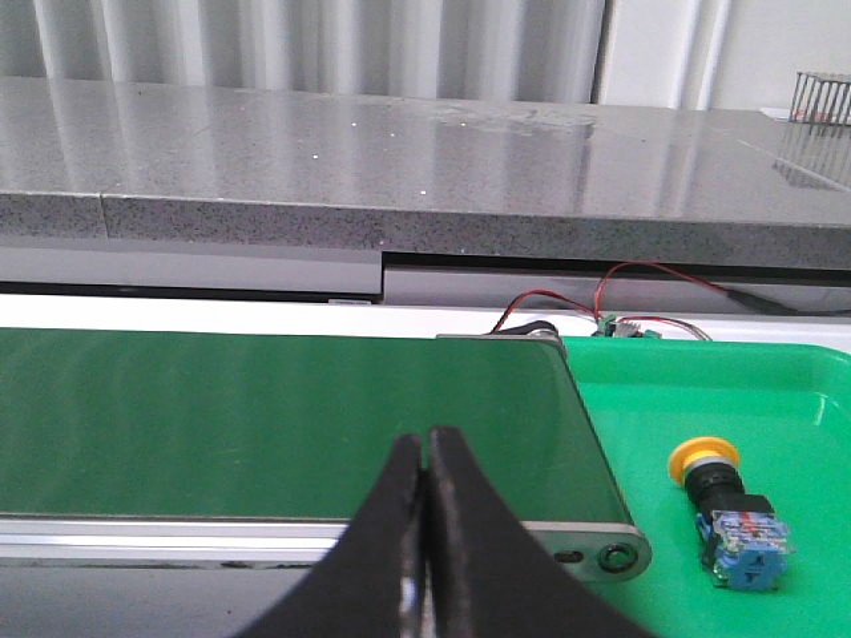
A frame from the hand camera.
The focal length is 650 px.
The side of the gripper that the button at pixel x=729, y=512 is on is the right.
In the gripper's forward direction, the gap from the tips to the bright green tray at pixel x=798, y=439 measures 0.274 m.
The gap between the jaw tips and the silver end cap at pixel x=616, y=554 is about 0.176 m.
Seen from the wrist camera, the bright green tray at pixel x=798, y=439 is offset from the fingertips by 0.239 m to the right.
In the gripper's camera frame, the direction toward the button at pixel x=729, y=512 is down.
In the gripper's forward direction, the gap from the tips to the button at pixel x=729, y=512 measures 0.170 m.
